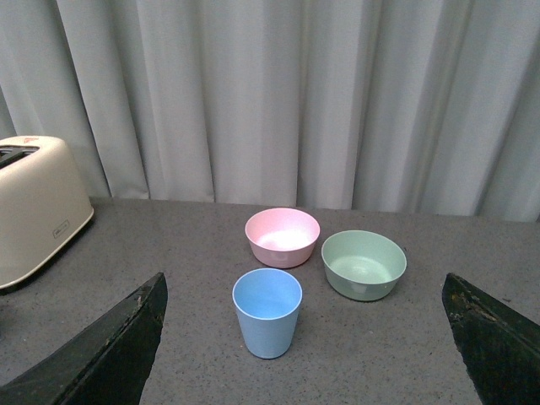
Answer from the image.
For the cup seen at 267,294, is its width over 20 cm? Return a boolean.

False

wondering how long the cup seen at 267,294 is
Answer in centimeters. Just the number.

10.0

How far does the camera sit from the cup seen at 267,294, in centimeters? Just the number.

41.3

